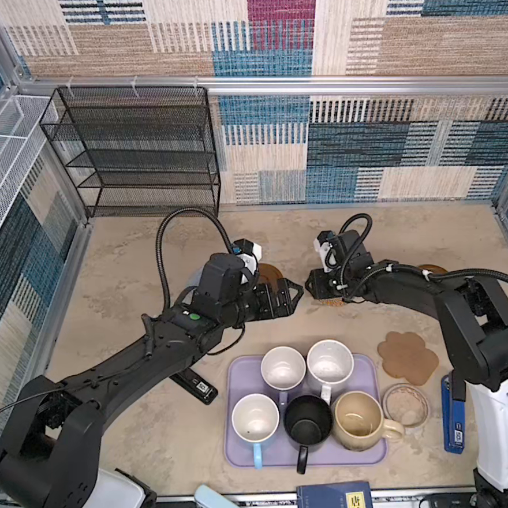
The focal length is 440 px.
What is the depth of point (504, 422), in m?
0.60
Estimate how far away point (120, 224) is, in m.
1.22
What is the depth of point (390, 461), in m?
0.82
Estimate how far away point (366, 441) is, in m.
0.77
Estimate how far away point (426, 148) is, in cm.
113.5
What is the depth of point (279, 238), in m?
1.16
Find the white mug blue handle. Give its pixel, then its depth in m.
(255, 417), 0.849 m
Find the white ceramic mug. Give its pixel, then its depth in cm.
(331, 363), 91.1 cm
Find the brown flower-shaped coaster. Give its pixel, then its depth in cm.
(405, 355), 93.4 cm
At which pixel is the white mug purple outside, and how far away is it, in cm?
(283, 369), 90.0 cm
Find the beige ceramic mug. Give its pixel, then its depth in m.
(359, 424), 0.845 m
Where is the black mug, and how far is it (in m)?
(307, 420), 0.845 m
